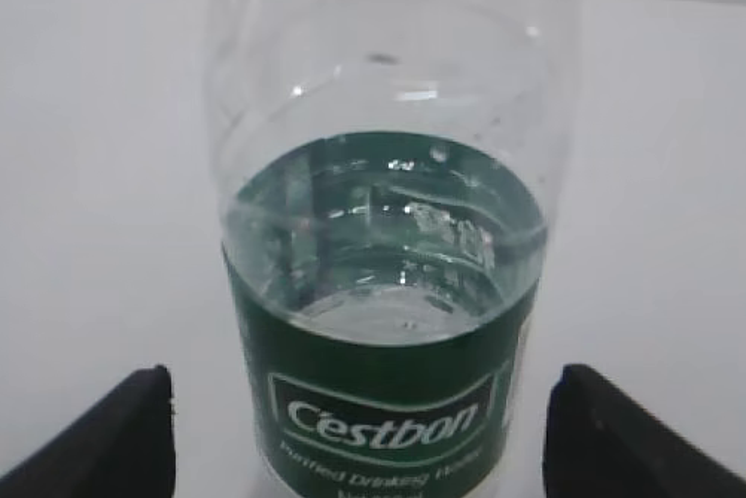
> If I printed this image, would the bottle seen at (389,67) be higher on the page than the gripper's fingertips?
Yes.
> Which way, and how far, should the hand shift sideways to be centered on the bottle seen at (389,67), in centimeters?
Best guess: 2.2 cm right.
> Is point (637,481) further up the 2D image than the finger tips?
No.
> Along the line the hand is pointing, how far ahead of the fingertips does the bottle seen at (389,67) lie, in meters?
About 0.248 m.
